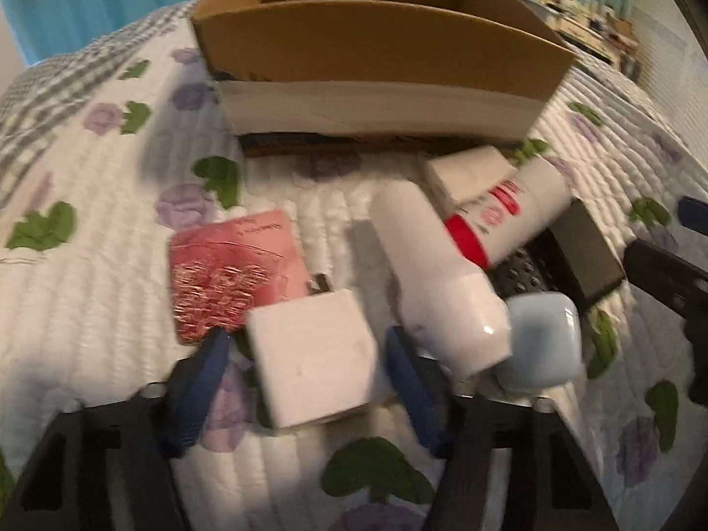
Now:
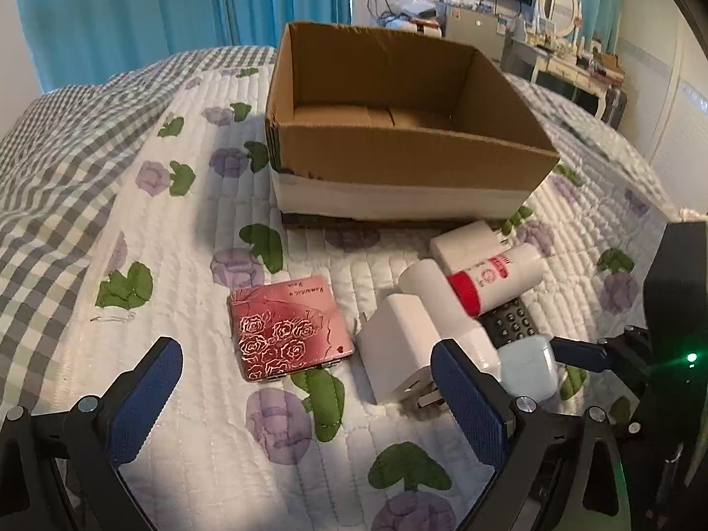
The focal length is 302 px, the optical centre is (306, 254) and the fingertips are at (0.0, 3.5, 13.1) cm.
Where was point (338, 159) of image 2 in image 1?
[286, 50]
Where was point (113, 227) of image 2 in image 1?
[43, 167]
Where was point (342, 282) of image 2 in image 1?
[309, 217]
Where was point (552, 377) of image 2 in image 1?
[574, 349]
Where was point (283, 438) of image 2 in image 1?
[218, 418]
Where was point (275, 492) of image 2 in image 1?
[204, 485]
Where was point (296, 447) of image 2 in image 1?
[232, 430]
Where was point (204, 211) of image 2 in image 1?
[155, 147]
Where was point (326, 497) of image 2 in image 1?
[266, 497]
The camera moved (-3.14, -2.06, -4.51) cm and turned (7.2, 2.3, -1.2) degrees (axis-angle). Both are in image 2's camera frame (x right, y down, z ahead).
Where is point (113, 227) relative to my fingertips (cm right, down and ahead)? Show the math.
Match in image 1: (43, 167)
Lens distortion: too large to triangulate
Estimated depth ≈ 16.3 cm
Right of the camera ≈ -12.3 cm
Down from the camera ≈ -1.7 cm
From the fingertips = (right, down, depth) - fingertips = (-12.3, -1.7, 16.3) - (0.0, 3.5, 13.1) = (-12.3, -5.2, 3.2) cm
Between the fingers? no
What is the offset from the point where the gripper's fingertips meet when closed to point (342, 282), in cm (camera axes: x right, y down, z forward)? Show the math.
Match in image 1: (309, 217)
Lens distortion: small
Without the rotation = (309, 217) rotated by (-7.2, -2.3, 1.2) degrees = (297, 255)
Parallax in x = 297 - 342 = -45 px
Pixels from centre = 297 - 306 = -9 px
Depth = (focal length × move right - pixels from centre × move ahead) / parallax = (302 × (-3.14) - (-9) × (-4.51)) / (-45) = (-948.28 - 40.59) / (-45) = -988.87 / (-45) = 22.0 cm
Right of the camera = (x - centre x) × depth / focal length = (342 - 306) × 22.0 / 302 = 2.6 cm
Down from the camera = (y - centre y) × depth / focal length = (282 - 254) × 22.0 / 302 = 2.0 cm
From the fingertips = (right, down, depth) - fingertips = (2.6, 2.0, 22.0) - (0.0, 3.5, 13.1) = (2.6, -1.5, 8.9) cm
Between the fingers? no
